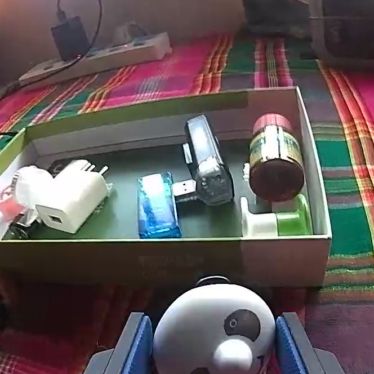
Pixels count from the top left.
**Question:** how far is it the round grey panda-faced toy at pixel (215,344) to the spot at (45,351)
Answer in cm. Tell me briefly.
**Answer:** It comes to 10.1cm.

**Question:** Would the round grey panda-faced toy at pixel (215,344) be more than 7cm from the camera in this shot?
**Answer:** yes

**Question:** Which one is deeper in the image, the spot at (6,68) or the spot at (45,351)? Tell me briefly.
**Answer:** I think the spot at (6,68).

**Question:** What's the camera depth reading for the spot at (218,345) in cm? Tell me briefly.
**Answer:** Maybe 10.0cm.

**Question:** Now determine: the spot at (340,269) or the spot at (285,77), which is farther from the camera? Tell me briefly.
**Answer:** The spot at (285,77) lies farther out.

